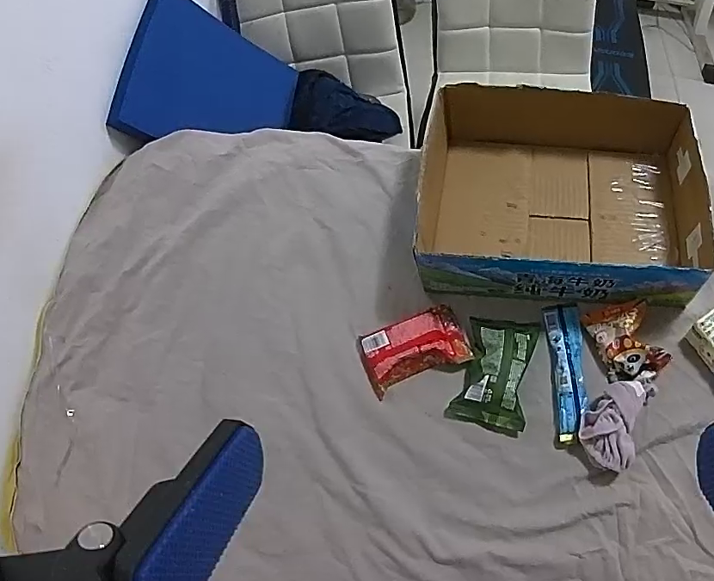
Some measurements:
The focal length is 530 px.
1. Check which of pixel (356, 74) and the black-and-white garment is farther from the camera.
Not found.
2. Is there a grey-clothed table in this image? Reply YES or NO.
YES.
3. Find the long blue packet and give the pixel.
(565, 375)
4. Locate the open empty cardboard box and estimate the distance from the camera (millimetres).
(561, 198), 641 mm
